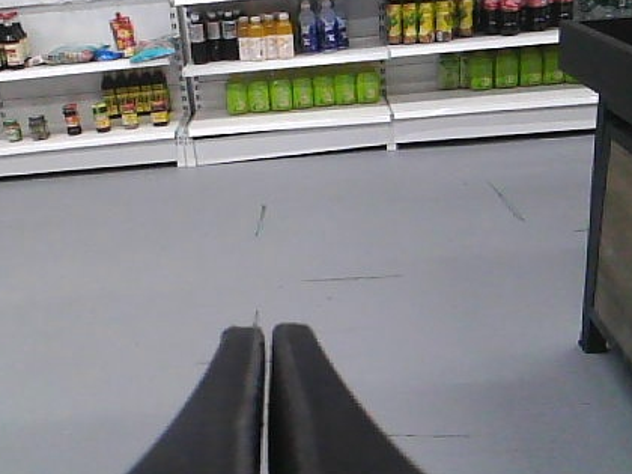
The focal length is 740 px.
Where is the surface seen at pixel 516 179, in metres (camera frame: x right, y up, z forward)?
(0.731, 0.211, 2.784)

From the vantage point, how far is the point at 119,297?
7.056ft

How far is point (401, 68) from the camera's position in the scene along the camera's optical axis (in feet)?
11.237

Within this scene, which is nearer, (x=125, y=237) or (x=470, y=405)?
(x=470, y=405)

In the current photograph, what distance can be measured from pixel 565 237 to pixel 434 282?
48.1cm

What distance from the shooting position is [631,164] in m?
1.450

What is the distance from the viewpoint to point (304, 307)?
6.650 feet

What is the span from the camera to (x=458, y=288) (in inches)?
81.29

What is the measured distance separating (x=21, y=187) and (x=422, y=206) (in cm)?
170.3

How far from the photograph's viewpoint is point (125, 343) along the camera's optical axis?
1915mm

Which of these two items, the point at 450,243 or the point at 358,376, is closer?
the point at 358,376

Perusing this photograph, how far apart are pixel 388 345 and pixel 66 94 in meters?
2.296

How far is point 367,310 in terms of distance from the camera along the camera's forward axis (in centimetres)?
198.8

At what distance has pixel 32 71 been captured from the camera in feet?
10.058

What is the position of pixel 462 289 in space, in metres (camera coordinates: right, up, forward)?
(0.392, -0.141, 2.054)

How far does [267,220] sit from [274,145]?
27.11 inches

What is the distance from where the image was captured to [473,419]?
1.568 metres

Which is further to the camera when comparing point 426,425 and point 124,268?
point 124,268

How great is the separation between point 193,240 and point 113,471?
1.106m

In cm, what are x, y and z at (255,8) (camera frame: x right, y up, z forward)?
(-26.9, 101.3, 323.7)

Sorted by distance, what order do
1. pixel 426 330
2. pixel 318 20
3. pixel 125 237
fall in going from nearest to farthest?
pixel 426 330 < pixel 125 237 < pixel 318 20

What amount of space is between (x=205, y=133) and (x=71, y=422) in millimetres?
1761

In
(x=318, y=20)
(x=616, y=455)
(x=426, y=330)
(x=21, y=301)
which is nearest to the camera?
(x=616, y=455)
